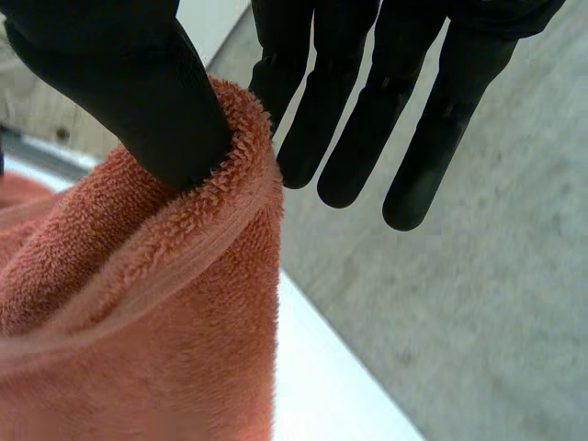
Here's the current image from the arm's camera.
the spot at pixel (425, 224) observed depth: 63.1cm
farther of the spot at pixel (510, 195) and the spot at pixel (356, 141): the spot at pixel (510, 195)
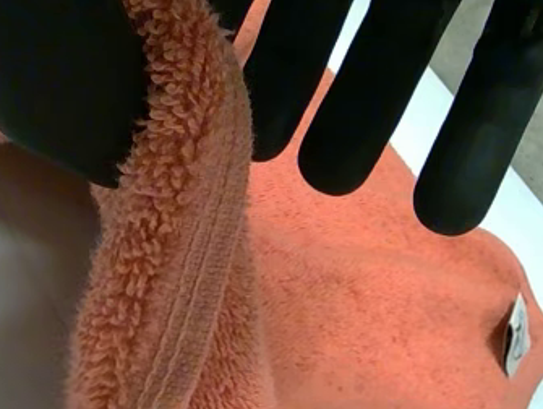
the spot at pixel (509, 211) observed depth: 53.6cm
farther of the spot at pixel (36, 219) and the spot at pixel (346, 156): the spot at pixel (36, 219)
